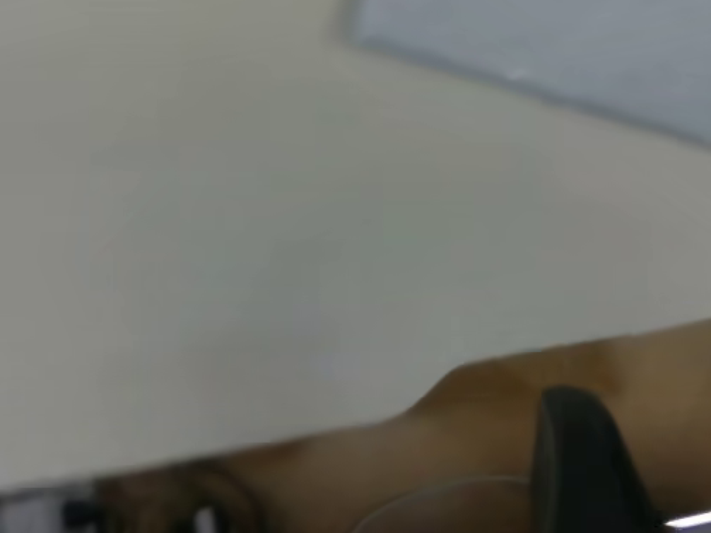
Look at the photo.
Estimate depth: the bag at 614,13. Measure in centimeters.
About 54.4 cm.
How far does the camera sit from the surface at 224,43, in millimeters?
It's roughly 524 mm from the lens.
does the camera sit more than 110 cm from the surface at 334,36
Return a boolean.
False
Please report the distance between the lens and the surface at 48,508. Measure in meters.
1.327 m or so.
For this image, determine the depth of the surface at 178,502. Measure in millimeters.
1361 mm.
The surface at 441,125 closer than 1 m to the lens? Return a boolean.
True
